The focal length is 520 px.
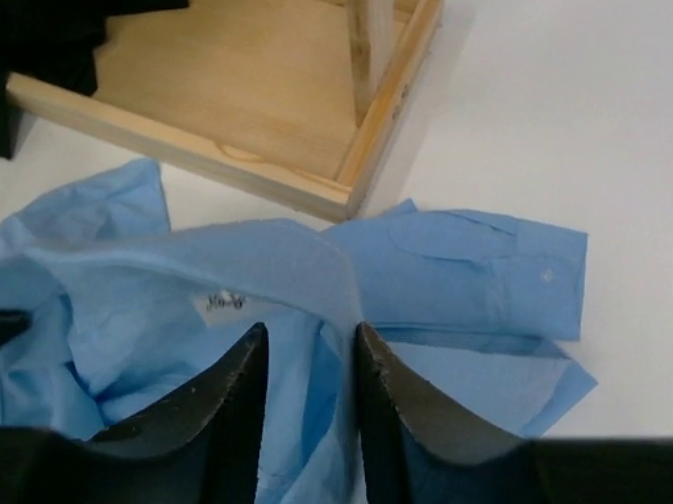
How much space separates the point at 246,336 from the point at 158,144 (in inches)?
14.44

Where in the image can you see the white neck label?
(216, 300)

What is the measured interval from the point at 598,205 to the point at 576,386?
0.520 feet

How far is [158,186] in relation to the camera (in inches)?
18.81

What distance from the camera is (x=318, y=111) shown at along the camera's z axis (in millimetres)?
493

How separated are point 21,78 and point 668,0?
623 mm

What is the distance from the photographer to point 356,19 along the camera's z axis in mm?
350

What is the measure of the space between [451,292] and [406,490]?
0.356 m

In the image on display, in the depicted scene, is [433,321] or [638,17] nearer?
[433,321]

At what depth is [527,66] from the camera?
1.624ft

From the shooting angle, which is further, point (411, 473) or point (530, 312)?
point (530, 312)

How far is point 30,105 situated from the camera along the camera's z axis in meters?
0.496

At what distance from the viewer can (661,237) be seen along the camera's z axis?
43.2cm

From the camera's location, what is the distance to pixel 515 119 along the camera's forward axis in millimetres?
478

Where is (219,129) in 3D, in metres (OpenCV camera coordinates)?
(-0.113, -0.118, 0.496)

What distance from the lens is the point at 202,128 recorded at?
0.498 metres

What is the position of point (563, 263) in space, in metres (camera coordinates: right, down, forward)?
(0.185, 0.010, 0.426)

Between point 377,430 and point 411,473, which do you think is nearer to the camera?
point 411,473
